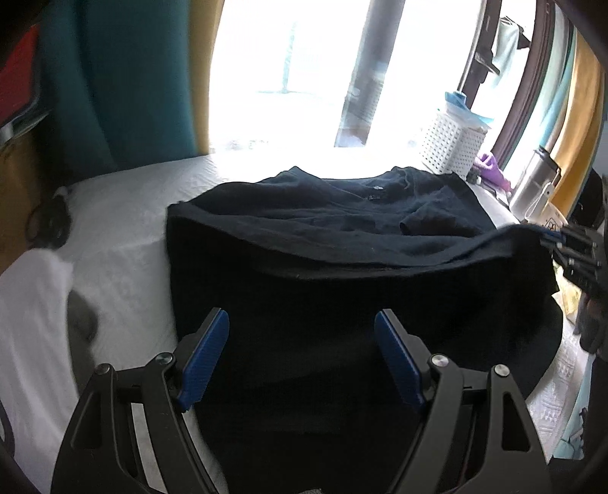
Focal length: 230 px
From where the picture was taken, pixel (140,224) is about 19.7 cm away.
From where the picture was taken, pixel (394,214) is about 24.7 cm away.
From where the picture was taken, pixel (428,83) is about 39.9 cm away.
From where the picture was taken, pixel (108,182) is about 23.4 cm away.
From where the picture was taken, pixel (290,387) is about 12.0 cm away.
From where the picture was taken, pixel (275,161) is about 32.5 cm away.
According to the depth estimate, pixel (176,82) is 19.7 cm from the camera.
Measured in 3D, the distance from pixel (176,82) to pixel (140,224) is 17.7 cm.
